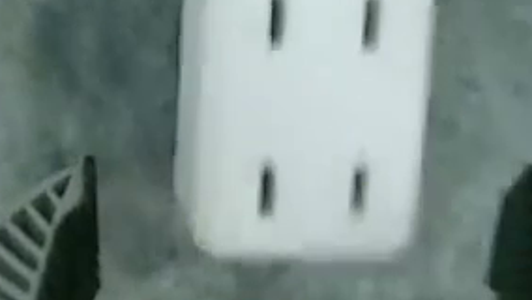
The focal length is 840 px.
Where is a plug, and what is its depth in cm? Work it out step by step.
Position in the image: (308, 6)
Opposite edges: (181, 33), (430, 46)
Apparent span = sqrt((430 - 181)^2 + (46 - 33)^2) = 249 px
True span ≈ 3.2 cm
Depth = focal length * true span / apparent span = 840 * 3.2 / 249 = 10.8 cm
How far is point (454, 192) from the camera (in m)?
0.136
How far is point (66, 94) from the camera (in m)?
0.125
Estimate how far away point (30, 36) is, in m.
0.122
